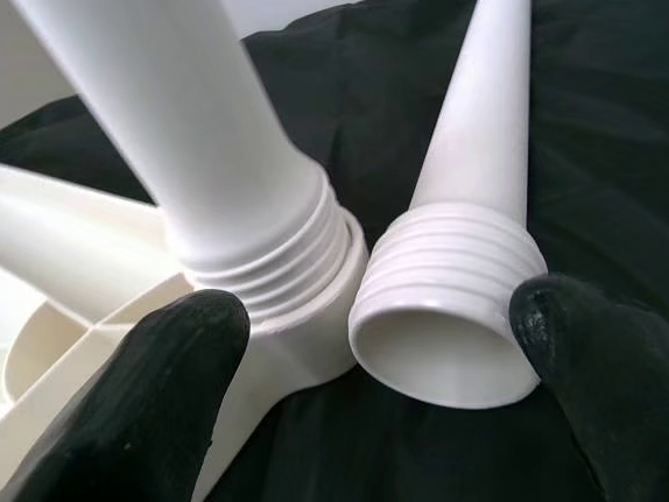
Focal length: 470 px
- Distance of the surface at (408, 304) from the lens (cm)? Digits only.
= 10.4
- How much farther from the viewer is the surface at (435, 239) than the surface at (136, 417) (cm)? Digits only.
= 5.3
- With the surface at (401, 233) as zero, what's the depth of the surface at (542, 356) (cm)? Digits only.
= -3.3
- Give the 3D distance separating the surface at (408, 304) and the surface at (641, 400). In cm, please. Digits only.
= 4.9
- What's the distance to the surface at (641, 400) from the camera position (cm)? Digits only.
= 6.3
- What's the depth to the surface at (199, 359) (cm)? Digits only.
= 7.9
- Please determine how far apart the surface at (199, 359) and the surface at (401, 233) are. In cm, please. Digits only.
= 6.2
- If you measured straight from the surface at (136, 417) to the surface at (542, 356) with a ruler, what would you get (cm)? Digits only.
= 7.0
